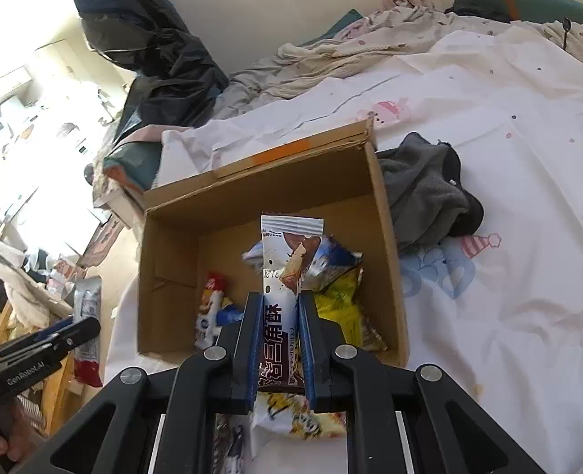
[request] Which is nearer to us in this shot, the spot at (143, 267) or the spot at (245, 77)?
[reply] the spot at (143, 267)
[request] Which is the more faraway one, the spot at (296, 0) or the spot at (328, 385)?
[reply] the spot at (296, 0)
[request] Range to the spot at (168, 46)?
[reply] 79.3 cm
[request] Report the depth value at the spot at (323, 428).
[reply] 18.6 cm
